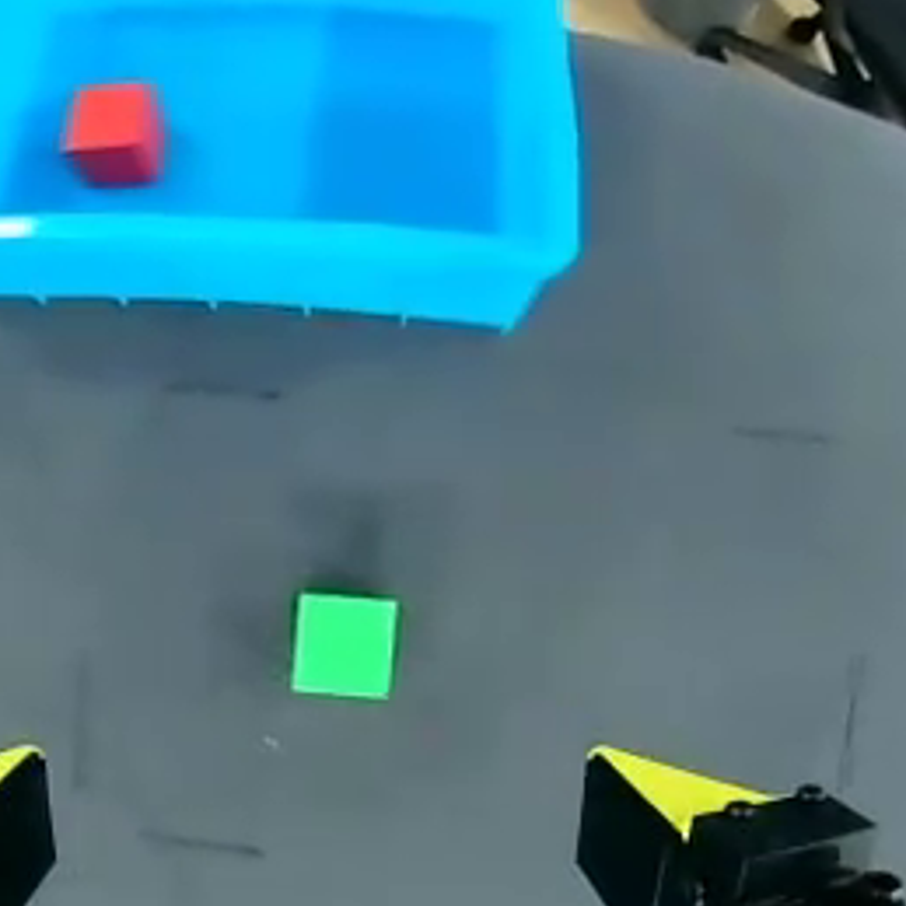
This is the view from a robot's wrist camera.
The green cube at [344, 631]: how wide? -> Close to 2.9 cm.
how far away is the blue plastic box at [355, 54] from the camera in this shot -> Estimated at 26.8 cm.
